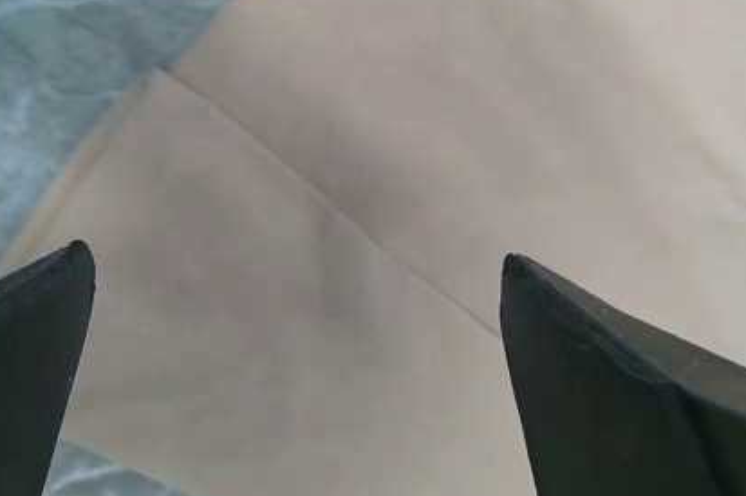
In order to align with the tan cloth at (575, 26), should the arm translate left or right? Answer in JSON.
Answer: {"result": "right"}
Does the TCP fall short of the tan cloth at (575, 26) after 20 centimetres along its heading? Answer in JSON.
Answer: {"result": false}
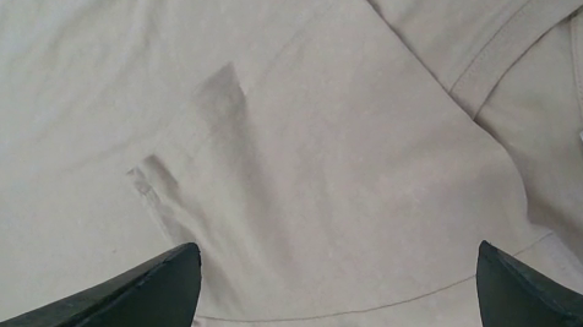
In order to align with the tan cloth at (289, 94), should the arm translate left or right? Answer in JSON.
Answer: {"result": "left"}
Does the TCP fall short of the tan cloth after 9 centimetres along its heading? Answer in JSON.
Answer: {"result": true}
